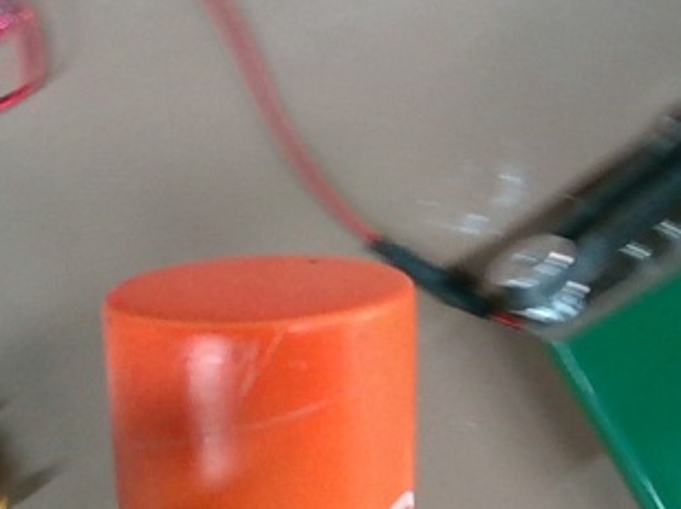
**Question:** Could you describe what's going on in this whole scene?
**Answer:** A smooth, scuffed cylindrical object stands in the foreground on a plain greyish-beige surface. Behind it, a thin cable runs down to a blurry dark object with shiny parts, beside a flat-sided green object. Part of something pinkish-red peeks in at the upper left corner.

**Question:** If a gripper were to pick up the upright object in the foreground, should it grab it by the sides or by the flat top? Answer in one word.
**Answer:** Sides

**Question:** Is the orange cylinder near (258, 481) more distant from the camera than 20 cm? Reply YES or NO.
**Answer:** NO

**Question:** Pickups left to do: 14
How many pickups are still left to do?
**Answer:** There are 14 pickups left to do.

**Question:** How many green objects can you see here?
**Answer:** There is one green object in view.

